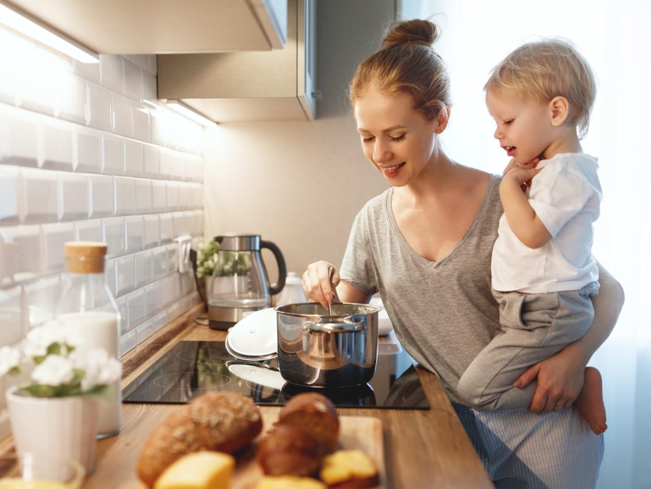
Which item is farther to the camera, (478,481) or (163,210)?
(163,210)

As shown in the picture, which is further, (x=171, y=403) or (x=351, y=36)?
(x=351, y=36)

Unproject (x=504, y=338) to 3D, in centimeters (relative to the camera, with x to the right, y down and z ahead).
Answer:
(37, 19, 122)

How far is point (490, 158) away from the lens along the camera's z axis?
7.07ft

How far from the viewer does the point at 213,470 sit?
60 centimetres

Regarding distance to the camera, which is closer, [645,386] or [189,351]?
[189,351]

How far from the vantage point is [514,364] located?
3.90 feet

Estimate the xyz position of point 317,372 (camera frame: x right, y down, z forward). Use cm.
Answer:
(-2, 23, 107)

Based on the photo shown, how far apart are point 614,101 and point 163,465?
1.97 m

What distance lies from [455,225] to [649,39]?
1.22 meters

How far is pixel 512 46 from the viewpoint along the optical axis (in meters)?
2.08

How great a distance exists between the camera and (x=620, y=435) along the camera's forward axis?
2148 mm

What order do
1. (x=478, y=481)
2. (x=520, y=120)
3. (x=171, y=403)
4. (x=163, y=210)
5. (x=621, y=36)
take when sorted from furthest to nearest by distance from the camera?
(x=621, y=36) → (x=163, y=210) → (x=520, y=120) → (x=171, y=403) → (x=478, y=481)

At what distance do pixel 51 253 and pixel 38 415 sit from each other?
1.35 feet

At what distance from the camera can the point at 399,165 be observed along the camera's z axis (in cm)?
135

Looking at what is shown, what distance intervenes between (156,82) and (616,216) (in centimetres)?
160

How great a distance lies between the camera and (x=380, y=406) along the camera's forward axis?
1.03m

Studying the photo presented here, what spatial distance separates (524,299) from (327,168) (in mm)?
1148

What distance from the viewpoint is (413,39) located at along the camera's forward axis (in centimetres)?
148

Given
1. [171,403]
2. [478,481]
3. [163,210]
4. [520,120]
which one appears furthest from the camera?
[163,210]

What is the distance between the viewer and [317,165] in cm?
222

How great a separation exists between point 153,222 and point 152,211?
0.03 meters

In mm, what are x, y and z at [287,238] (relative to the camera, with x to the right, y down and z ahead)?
(-146, -22, 2268)
